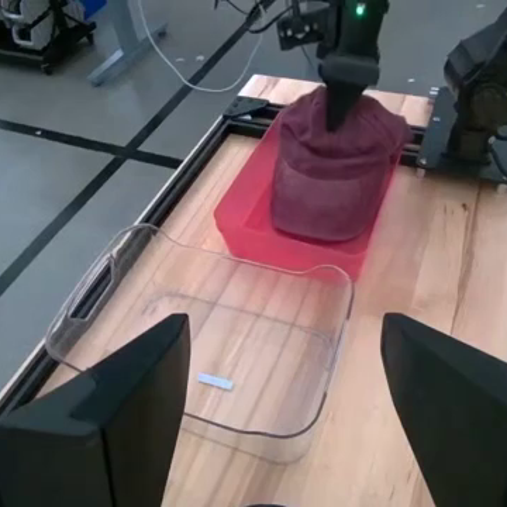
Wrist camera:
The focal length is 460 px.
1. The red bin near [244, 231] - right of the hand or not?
No
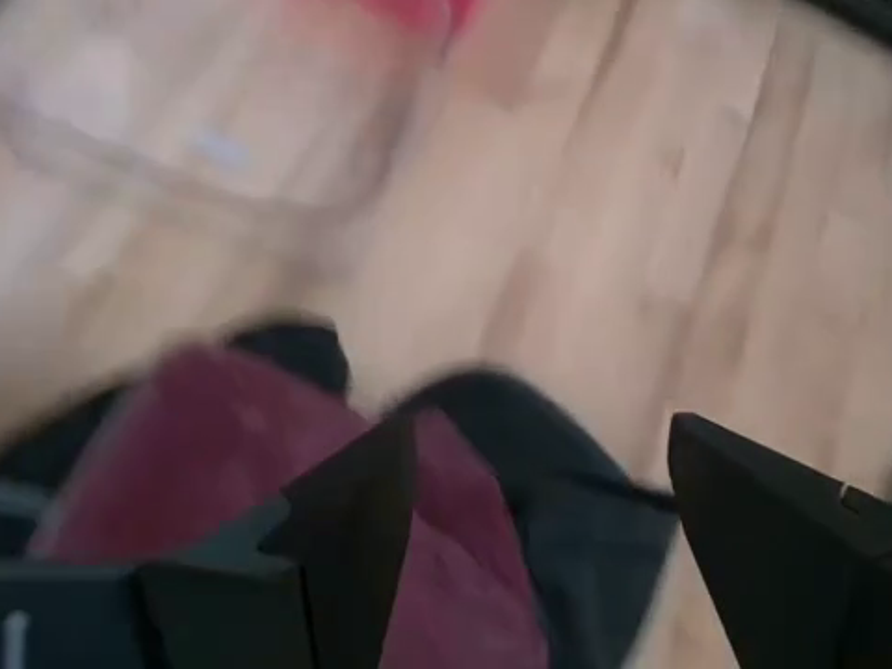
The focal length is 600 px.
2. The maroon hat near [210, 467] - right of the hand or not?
No
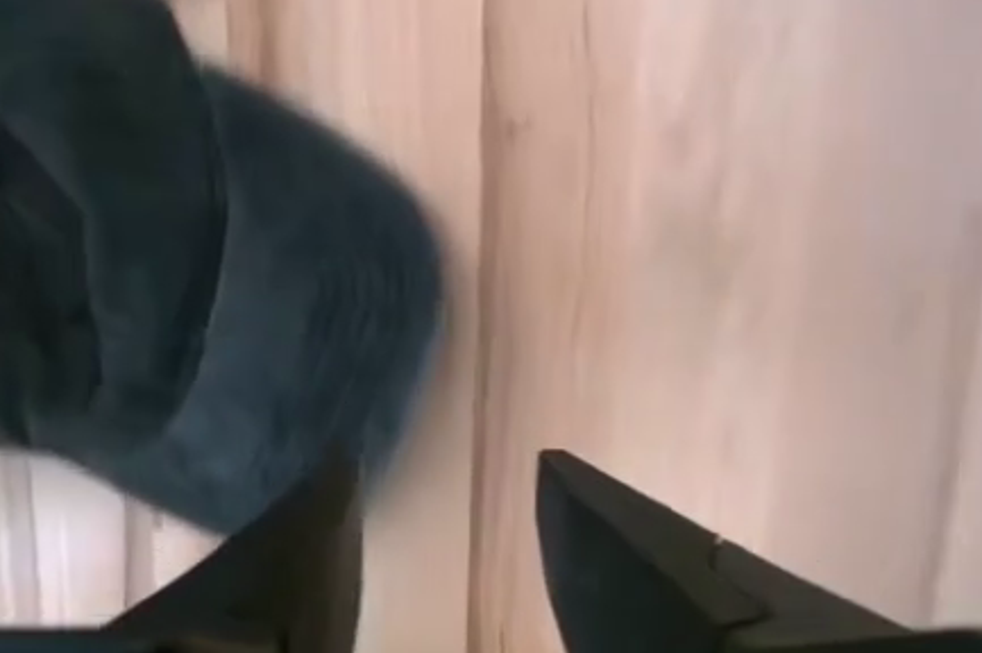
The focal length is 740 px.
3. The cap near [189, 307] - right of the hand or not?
No
